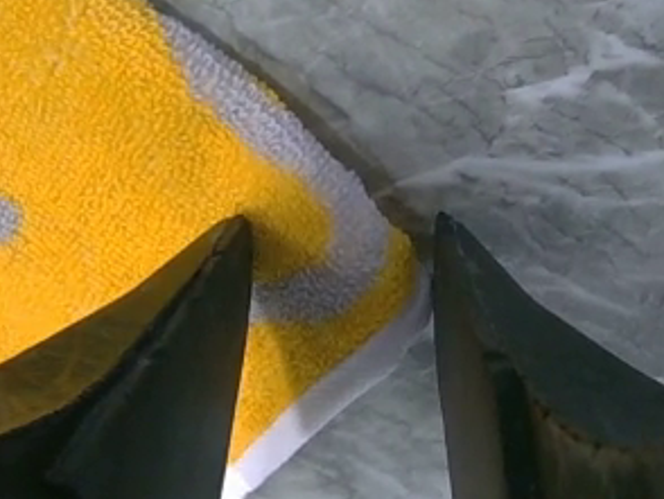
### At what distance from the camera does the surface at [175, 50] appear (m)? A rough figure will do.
0.14

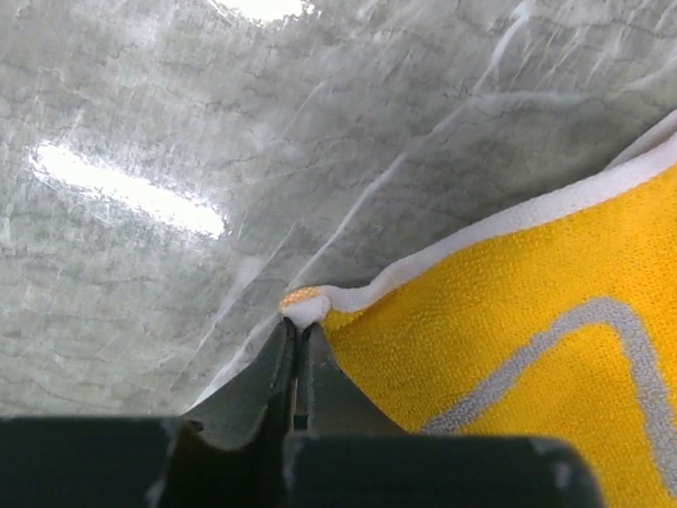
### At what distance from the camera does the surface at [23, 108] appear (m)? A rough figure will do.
0.13

